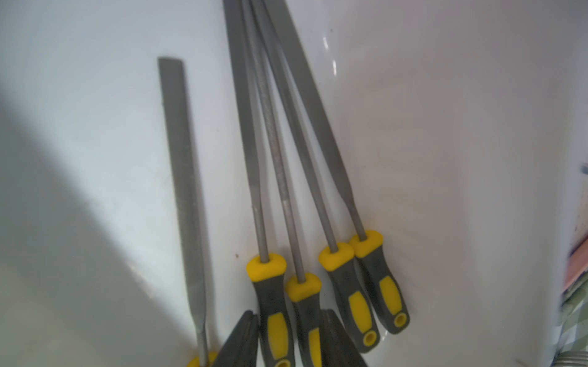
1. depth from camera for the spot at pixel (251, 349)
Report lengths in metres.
It's about 0.073 m away.
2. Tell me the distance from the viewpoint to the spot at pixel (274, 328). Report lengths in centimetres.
Somewhere near 8.6 cm.
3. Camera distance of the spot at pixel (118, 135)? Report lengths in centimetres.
I'd estimate 6.7 cm.
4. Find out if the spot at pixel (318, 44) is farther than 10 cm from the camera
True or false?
false
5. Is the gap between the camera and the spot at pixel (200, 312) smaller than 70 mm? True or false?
false
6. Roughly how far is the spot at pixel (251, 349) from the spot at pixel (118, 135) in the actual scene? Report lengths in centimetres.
Close to 8.2 cm.
